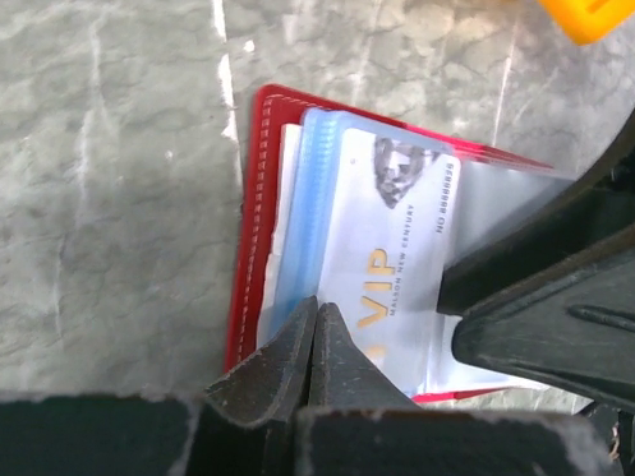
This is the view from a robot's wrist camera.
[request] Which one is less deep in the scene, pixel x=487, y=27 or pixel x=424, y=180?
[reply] pixel x=424, y=180
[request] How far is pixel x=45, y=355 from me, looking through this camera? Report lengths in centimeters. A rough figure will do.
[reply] 12
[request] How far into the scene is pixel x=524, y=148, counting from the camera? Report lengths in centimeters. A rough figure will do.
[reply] 23
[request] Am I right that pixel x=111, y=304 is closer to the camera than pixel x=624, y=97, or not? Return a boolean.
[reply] true
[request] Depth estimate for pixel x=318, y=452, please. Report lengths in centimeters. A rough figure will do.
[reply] 3
